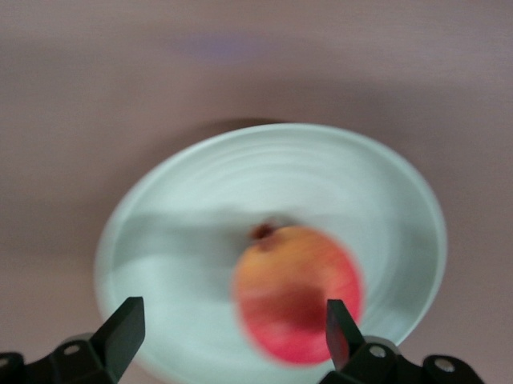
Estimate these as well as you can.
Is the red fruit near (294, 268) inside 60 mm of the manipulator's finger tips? Yes.
